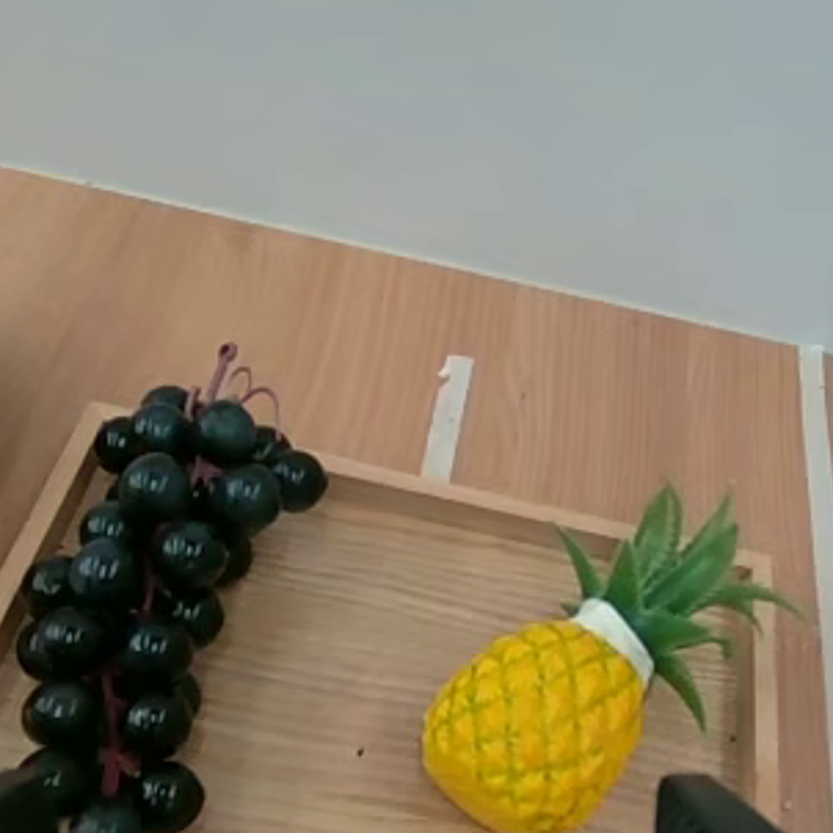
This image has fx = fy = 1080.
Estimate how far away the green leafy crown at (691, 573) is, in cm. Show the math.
Real size ~ 4.5 cm
Opposite edges: (630, 628), (739, 531)
Apparent size = sqrt((739 - 630)**2 + (628 - 531)**2) = 146 px
Depth = focal length * real size / apparent size = 1080 * 4.5 / 146 = 33.3 cm
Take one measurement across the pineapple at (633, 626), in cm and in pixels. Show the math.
Real size ~ 12.9 cm
Opposite edges: (479, 823), (730, 504)
Apparent size = sqrt((730 - 479)**2 + (823 - 504)**2) = 406 px
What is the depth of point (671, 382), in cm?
49.0
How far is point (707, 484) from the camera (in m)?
0.46
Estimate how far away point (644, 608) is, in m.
0.34
